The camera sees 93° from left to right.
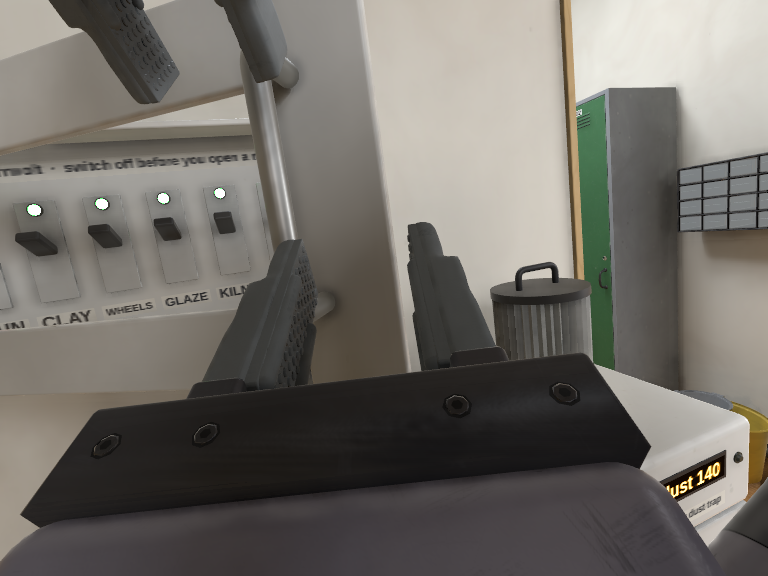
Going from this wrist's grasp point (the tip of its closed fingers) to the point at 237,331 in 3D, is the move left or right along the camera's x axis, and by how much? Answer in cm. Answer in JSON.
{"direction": "left", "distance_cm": 3.0}

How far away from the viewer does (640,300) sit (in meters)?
1.871

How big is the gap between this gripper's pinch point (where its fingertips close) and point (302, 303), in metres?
0.034

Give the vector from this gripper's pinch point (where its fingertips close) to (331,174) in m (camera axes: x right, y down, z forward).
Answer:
(-0.022, -0.059, 0.071)

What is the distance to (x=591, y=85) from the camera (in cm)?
221.5

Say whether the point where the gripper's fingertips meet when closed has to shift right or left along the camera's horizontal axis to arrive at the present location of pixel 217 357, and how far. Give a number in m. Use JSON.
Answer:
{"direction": "left", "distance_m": 0.033}

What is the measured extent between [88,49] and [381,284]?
254mm

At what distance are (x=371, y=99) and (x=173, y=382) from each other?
0.820 ft

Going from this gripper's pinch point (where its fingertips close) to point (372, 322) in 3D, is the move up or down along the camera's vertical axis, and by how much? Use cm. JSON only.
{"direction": "down", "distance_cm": 3.4}

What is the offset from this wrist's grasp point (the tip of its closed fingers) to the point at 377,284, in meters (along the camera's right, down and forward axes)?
(0.006, 0.009, 0.077)

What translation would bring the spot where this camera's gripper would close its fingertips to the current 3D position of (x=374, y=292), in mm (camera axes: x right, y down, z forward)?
(4, 14, 78)

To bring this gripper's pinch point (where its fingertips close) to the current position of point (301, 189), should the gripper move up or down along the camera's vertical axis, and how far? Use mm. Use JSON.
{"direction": "up", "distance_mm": 51}

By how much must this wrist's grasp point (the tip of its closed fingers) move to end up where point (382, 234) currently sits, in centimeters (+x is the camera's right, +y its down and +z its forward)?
(0.9, -2.1, 7.0)

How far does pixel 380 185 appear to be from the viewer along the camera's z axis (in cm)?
21.8

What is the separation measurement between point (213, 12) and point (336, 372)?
239 millimetres

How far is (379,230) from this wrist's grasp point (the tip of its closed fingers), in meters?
0.075

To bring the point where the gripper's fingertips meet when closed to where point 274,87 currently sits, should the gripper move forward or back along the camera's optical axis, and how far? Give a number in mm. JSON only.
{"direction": "forward", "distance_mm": 68}

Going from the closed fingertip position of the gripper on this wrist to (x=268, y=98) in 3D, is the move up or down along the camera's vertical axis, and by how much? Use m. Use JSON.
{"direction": "up", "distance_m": 0.082}

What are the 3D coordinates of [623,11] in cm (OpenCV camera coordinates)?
(130.2, -150.3, 196.6)

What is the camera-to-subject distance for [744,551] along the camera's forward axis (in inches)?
6.55
